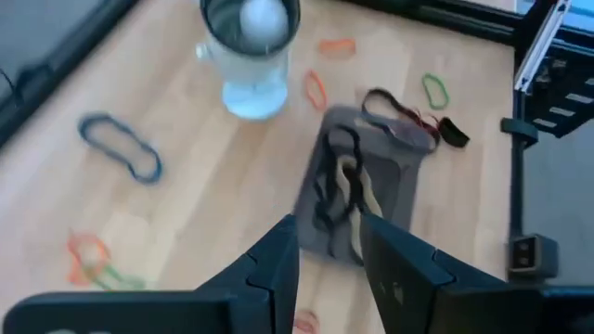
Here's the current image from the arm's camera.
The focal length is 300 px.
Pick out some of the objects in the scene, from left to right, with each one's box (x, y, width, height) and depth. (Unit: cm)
- orange rubber band: [67, 234, 43, 52]; 35.9 cm
- blue rubber band: [78, 113, 84, 72]; 45.3 cm
- green rubber band: [83, 264, 63, 26]; 35.9 cm
- white ball: [240, 0, 48, 49]; 33.8 cm
- gray plastic tray: [294, 106, 140, 157]; 44.6 cm
- orange rubber band: [304, 71, 24, 40]; 51.6 cm
- orange rubber band: [317, 39, 39, 19]; 55.1 cm
- black rubber band: [361, 87, 80, 63]; 39.4 cm
- black rubber band: [438, 117, 32, 31]; 46.3 cm
- black rubber band: [500, 118, 38, 29]; 48.3 cm

